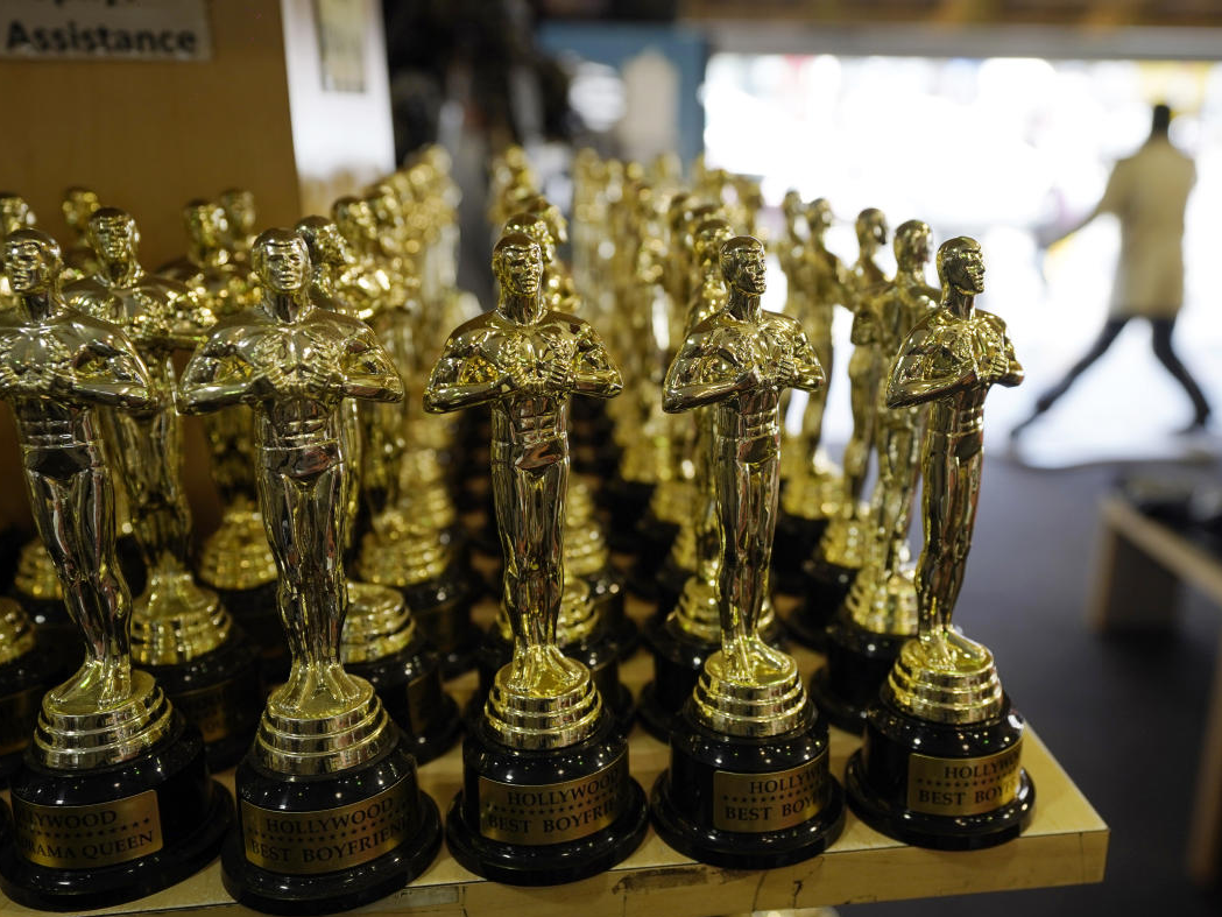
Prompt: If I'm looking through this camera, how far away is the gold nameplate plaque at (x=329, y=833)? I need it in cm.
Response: Depth: 50.0 cm.

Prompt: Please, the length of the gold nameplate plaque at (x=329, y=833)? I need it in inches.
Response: around 2.1 in

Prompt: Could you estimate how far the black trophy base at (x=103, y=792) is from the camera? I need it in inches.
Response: It's 19.6 in away.

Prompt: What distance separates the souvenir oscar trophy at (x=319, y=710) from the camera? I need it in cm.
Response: 50.6 cm from the camera.

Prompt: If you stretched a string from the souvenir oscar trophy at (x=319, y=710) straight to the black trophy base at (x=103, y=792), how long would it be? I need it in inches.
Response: About 2.8 in, straight-line.

